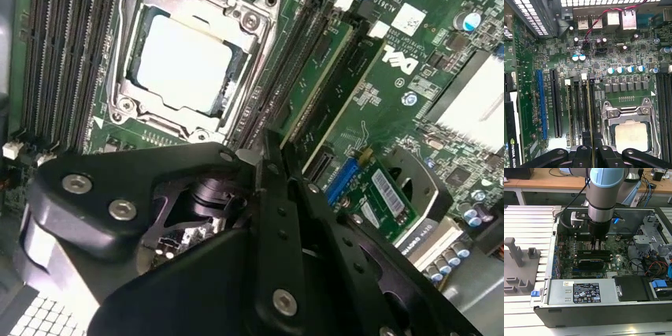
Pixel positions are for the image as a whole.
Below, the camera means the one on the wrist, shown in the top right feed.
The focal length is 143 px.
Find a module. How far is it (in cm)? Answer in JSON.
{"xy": [568, 110], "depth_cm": 18.6}
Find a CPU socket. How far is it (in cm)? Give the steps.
Position in the image: (630, 128)
Endpoints: (602, 131), (656, 127)
Span in the image = sqrt((656 - 602)^2 + (131 - 127)^2) = 54 px
Real span ≈ 7.4 cm
Depth = focal length * real span / span in the image = 143 * 7.4 / 54 = 19.6 cm
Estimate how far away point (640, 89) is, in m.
0.20
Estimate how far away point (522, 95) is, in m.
0.13
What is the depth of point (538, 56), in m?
0.19
